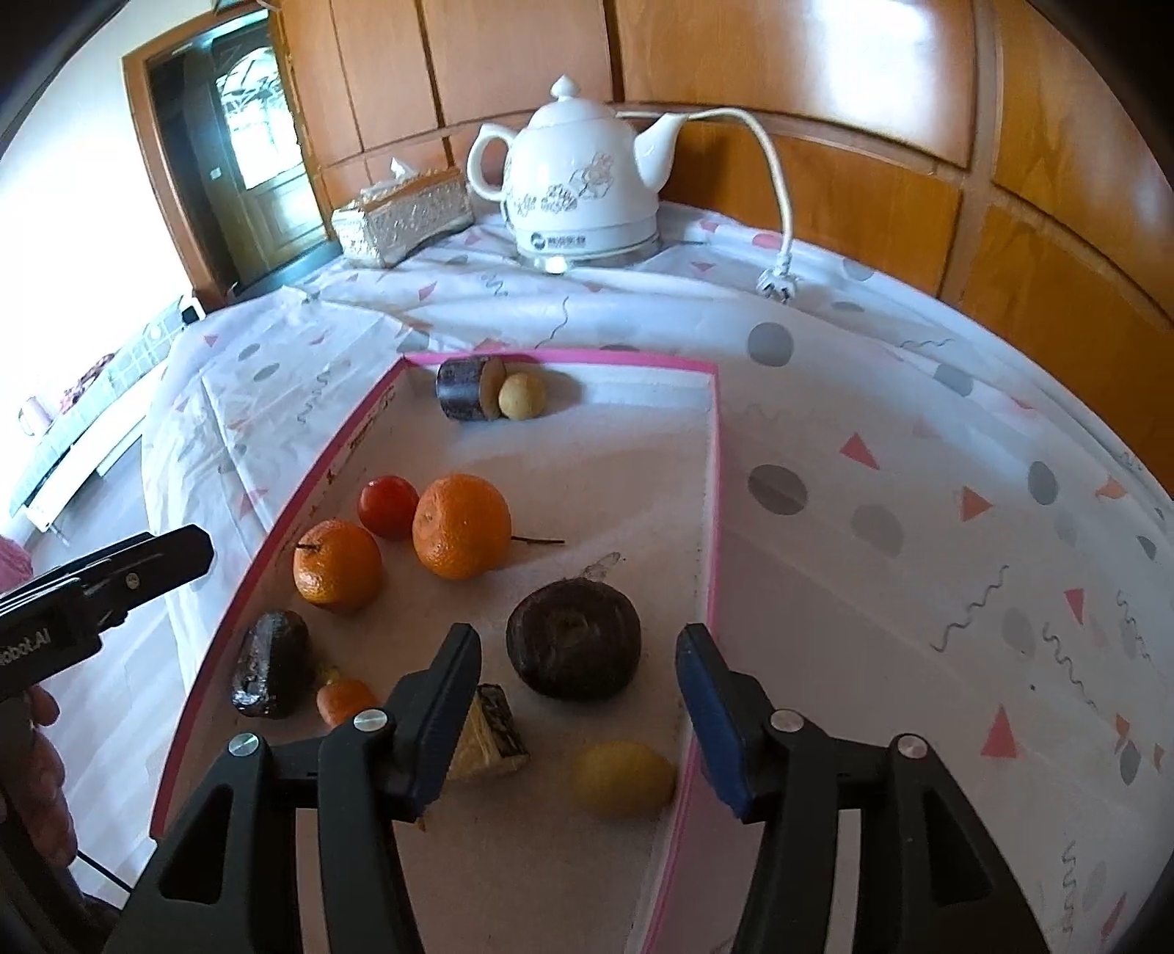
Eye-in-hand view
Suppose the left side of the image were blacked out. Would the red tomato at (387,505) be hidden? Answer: yes
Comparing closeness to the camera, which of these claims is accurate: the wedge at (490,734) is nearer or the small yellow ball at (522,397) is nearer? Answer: the wedge is nearer
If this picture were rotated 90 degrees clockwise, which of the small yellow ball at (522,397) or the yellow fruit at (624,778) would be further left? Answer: the yellow fruit
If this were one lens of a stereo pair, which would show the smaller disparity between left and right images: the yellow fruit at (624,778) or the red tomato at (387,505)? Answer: the red tomato
